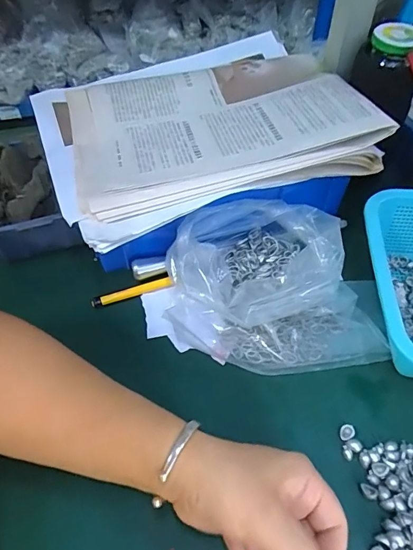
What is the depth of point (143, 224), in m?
0.396
